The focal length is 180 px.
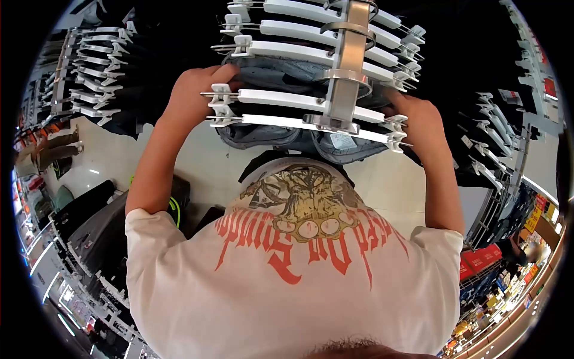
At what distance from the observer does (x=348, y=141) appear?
1.245ft

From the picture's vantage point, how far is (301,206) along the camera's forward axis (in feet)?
0.917

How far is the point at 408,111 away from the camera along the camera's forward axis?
226 mm

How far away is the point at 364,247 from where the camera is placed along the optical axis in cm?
19.8

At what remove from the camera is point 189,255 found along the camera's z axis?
0.188m

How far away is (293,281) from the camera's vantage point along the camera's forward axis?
5.96 inches

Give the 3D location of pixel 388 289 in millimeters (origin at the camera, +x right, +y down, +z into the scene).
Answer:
(101, 120, 144)

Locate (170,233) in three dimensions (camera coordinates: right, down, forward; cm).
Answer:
(-20.2, 9.7, 24.3)

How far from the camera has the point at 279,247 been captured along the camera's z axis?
0.194 meters

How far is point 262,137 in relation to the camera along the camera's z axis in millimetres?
389

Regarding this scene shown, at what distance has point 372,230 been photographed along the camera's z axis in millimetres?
227

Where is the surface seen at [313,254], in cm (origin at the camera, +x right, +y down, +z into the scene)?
(2.4, 8.9, 19.1)
